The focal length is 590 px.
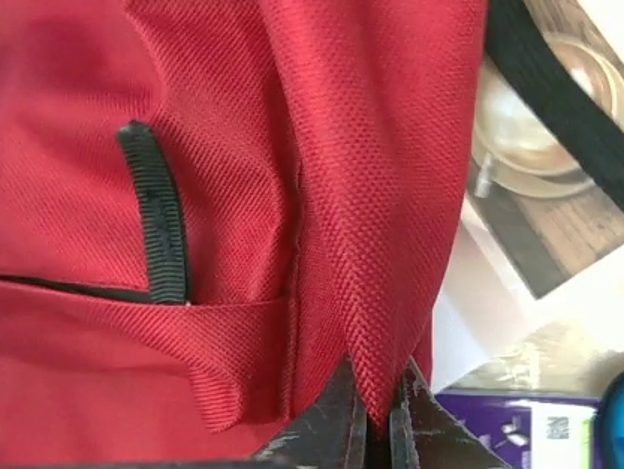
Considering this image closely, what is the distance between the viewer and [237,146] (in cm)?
17.9

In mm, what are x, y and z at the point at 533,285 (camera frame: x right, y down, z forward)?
(102, 23, 261)

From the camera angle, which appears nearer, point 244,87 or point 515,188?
point 244,87

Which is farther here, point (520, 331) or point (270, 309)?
point (520, 331)

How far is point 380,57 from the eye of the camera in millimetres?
116

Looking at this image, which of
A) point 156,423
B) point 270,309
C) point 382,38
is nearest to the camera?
point 382,38

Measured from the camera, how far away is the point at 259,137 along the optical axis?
0.581ft

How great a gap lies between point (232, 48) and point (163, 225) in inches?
2.20

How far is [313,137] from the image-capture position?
107 millimetres

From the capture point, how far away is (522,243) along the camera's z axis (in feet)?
0.869

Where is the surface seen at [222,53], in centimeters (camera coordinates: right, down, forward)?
(-2.5, -5.2, 18.1)

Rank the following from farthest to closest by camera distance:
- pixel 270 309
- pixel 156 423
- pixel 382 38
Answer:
pixel 156 423
pixel 270 309
pixel 382 38

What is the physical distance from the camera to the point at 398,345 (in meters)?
0.105

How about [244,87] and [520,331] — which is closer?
[244,87]

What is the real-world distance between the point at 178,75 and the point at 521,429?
0.225m

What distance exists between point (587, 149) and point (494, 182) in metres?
0.044

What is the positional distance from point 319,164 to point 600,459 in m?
0.243

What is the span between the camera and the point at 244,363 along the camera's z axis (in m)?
0.166

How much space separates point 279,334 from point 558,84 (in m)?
0.186

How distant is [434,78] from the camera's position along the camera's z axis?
116 millimetres

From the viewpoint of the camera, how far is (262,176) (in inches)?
6.97

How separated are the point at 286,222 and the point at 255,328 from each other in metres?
0.032

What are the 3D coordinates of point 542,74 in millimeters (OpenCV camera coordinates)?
(107, -75, 270)
